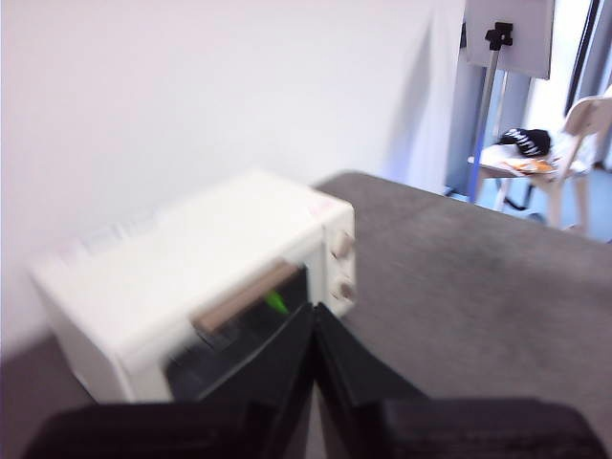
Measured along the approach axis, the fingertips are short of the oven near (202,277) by 33 cm.
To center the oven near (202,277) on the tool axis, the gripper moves 12 cm left and 15 cm down.
